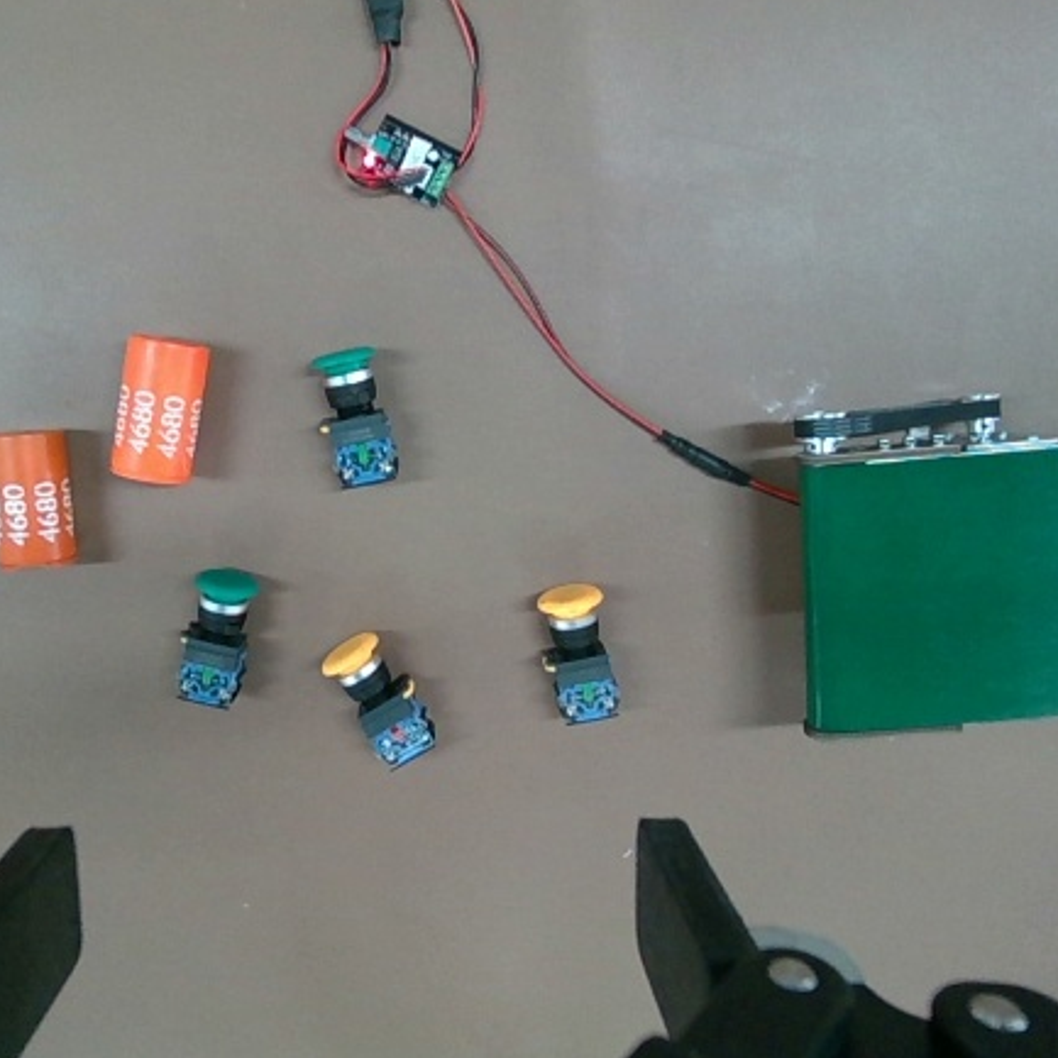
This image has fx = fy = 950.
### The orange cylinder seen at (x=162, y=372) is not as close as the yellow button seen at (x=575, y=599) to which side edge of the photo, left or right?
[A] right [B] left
[A] right

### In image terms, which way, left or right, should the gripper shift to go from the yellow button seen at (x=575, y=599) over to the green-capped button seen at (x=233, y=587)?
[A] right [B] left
[B] left

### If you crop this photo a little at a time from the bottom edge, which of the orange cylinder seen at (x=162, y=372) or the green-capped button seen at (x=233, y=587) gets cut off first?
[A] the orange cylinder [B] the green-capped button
[B] the green-capped button

